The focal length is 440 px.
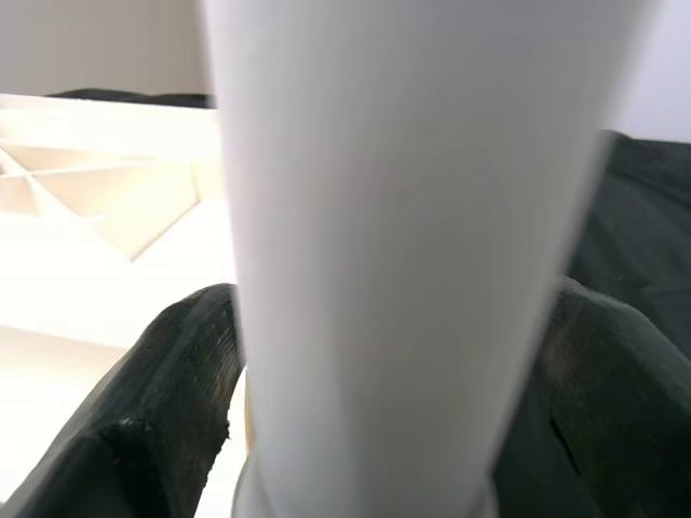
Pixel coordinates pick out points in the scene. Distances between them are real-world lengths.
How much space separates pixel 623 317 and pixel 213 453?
0.070m

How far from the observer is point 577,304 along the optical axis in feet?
0.246

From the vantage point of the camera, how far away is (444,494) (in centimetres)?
6.8

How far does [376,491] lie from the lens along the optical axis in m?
0.063

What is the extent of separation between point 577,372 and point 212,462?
0.206 feet

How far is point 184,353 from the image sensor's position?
0.214 feet

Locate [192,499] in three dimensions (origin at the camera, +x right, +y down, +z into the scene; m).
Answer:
(-0.024, 0.038, 0.066)

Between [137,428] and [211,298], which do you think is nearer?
[137,428]

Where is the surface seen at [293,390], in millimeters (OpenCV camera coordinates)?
(-8, 19, 60)

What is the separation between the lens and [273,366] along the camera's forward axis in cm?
6.0

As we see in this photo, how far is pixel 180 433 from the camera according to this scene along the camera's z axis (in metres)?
0.062

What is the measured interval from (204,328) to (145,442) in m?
0.019

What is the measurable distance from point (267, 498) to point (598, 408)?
5.9 centimetres

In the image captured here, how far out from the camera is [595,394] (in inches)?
2.70

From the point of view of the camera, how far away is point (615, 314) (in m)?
0.070

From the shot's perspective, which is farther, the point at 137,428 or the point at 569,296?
the point at 569,296

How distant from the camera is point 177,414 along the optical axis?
61 millimetres

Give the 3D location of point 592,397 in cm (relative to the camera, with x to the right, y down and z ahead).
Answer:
(3.9, 2.3, 6.9)
